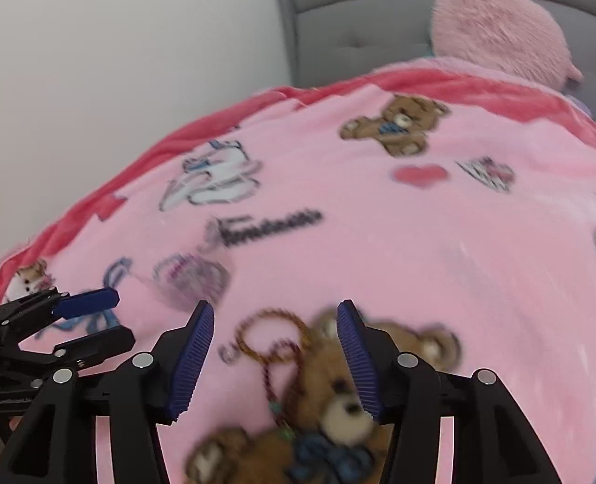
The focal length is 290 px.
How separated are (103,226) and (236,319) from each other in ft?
1.34

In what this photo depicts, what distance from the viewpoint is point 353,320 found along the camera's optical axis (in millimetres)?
106

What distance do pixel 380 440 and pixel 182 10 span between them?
1.11m

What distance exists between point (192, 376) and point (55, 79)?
0.87 metres

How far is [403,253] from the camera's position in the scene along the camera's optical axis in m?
0.28

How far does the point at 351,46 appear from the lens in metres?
0.82

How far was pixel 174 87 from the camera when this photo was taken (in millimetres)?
750

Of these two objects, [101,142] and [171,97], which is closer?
[101,142]

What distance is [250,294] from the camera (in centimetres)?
29.4

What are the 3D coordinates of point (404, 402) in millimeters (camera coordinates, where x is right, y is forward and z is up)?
(29, 64, -43)

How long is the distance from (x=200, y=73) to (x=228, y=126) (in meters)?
0.30

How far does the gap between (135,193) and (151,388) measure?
1.931 ft

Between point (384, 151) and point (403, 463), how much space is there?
461mm

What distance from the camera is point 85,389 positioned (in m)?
0.06

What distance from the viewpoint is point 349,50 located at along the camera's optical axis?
83.4 centimetres

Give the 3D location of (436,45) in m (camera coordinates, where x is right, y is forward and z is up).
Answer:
(0.366, 0.532, 0.490)

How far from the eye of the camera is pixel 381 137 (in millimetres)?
462

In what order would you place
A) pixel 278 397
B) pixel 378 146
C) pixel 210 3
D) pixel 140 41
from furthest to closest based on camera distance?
pixel 210 3 > pixel 140 41 > pixel 378 146 > pixel 278 397

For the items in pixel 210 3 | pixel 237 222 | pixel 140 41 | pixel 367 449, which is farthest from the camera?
pixel 210 3

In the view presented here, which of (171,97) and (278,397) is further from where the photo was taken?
(171,97)

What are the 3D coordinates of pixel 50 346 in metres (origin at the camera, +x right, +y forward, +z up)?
(-0.320, 0.249, -0.142)

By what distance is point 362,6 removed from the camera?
718 mm

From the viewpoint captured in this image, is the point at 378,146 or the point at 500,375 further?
the point at 378,146
